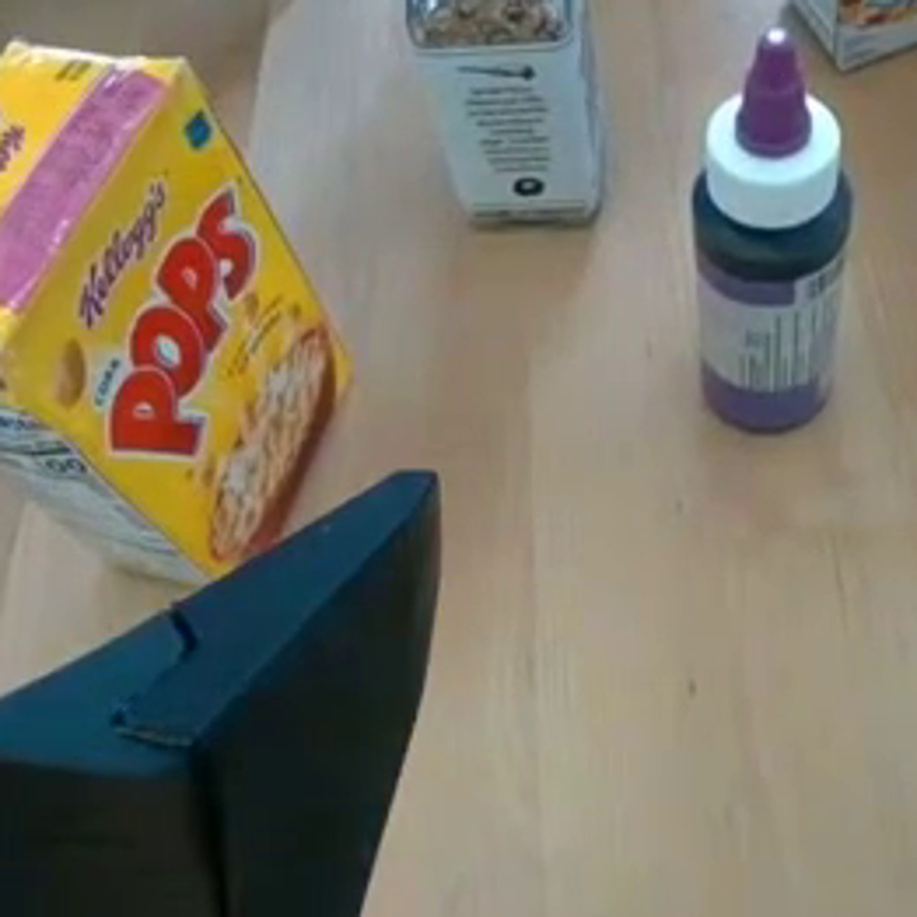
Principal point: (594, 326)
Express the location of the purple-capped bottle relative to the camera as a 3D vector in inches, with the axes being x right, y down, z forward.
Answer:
[1.4, -1.1, 9.0]
